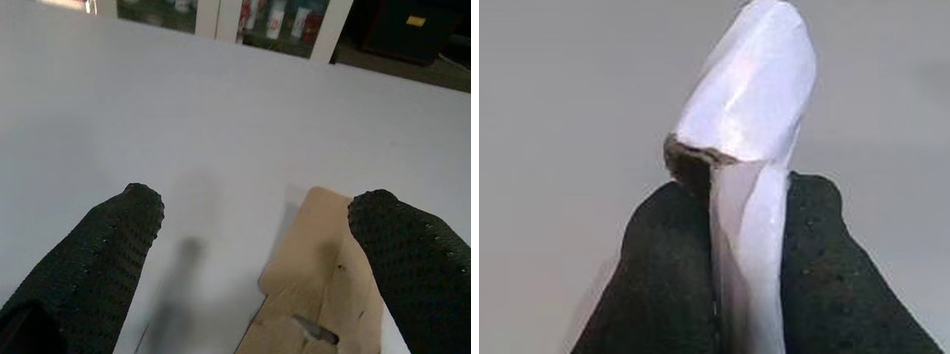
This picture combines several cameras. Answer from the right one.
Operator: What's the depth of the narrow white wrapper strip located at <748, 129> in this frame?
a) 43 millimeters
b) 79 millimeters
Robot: b)
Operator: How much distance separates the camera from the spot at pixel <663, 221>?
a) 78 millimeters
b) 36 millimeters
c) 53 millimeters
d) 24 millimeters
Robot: a)
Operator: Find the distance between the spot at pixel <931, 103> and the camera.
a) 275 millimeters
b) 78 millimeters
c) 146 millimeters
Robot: a)
